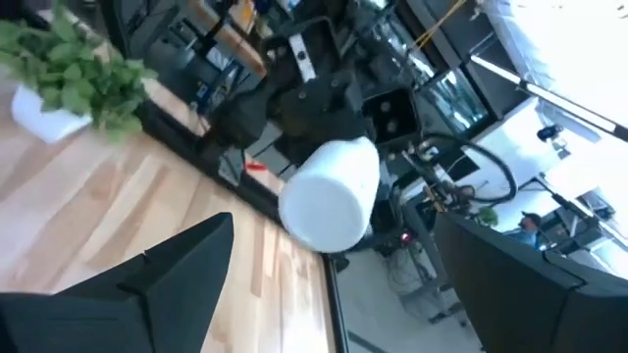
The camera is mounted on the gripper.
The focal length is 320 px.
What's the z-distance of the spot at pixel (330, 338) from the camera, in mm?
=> About 587 millimetres.
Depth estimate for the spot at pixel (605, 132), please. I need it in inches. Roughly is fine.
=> About 107 inches.
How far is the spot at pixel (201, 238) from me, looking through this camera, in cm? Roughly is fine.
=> About 8 centimetres.
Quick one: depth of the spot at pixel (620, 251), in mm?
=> About 3418 millimetres.
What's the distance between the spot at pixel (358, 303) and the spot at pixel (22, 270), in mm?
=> About 2427 millimetres.
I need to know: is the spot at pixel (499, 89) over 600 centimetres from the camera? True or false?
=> False.
